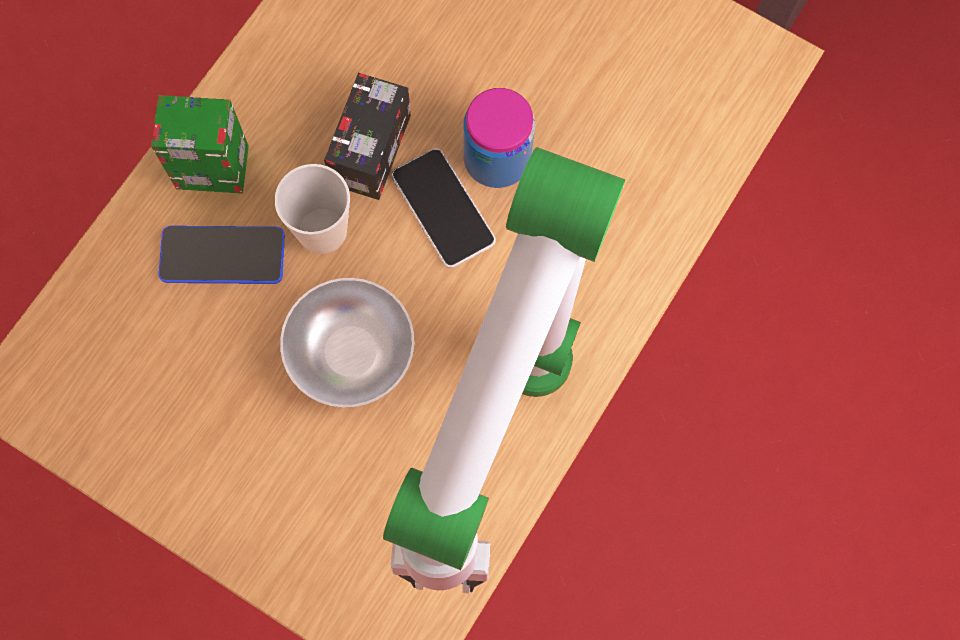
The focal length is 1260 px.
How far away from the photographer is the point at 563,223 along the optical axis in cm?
92.3

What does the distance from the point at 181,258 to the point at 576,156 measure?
1.682ft

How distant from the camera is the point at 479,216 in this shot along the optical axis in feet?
5.18

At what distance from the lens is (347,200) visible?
4.838 feet

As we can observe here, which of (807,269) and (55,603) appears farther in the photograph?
(807,269)

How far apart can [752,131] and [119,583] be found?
4.766 feet

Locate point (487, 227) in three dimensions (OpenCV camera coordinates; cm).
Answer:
(0.9, -11.5, 157.4)

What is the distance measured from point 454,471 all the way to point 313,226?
0.63m

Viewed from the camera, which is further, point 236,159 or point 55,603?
point 55,603

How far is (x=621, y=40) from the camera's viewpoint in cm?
165.7

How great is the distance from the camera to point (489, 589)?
1460mm

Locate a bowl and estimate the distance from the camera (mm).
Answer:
[347, 342], 1535 mm

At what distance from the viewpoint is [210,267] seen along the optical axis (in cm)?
155.5

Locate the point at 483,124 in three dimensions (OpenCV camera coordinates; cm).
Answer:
(0.4, -23.1, 149.0)

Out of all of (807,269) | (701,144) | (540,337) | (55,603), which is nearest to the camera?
(540,337)

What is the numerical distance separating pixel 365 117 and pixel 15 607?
1.33 metres

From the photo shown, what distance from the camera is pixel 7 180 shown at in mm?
2567

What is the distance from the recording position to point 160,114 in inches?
57.99
